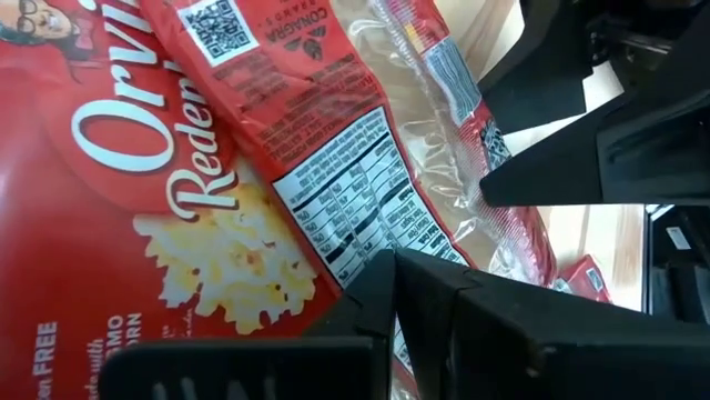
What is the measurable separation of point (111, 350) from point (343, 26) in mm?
102

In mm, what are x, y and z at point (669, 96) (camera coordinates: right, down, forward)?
(84, -29, 96)

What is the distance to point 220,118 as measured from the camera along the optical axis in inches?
3.57

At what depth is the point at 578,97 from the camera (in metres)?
0.168

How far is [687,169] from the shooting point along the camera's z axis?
0.106 meters

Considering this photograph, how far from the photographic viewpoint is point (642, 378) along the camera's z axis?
0.116ft

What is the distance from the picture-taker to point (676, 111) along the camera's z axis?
9.5cm

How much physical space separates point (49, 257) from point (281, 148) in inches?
2.06

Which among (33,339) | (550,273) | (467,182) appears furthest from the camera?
(550,273)

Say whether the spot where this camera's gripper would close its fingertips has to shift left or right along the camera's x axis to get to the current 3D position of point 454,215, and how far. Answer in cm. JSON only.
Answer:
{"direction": "right", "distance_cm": 2.3}

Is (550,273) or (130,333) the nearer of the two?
(130,333)

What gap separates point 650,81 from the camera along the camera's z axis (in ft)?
0.335

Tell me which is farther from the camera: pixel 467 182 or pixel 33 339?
pixel 467 182

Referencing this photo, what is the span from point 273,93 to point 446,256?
2.90 inches

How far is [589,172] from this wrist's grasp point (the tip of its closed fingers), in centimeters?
6.9

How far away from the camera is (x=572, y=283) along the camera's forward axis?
18.5 cm

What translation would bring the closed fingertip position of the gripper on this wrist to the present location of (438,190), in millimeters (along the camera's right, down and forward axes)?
(17, -23, 11)

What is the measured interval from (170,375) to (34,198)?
0.190 ft

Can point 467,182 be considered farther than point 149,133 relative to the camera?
Yes

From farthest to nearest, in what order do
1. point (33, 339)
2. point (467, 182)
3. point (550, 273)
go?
1. point (550, 273)
2. point (467, 182)
3. point (33, 339)

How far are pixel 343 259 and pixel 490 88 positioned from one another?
104 millimetres

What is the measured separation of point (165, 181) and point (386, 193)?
5.9 cm

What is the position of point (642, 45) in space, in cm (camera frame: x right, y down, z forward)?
(11.0, -6.1, 13.7)

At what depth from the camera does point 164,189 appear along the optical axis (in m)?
0.081

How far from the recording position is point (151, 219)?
7.9 cm

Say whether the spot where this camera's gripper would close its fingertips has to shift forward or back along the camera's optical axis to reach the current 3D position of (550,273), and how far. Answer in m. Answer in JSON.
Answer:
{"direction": "forward", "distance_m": 0.045}

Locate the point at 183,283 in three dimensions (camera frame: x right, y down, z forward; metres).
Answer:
(-0.040, 0.018, 0.081)
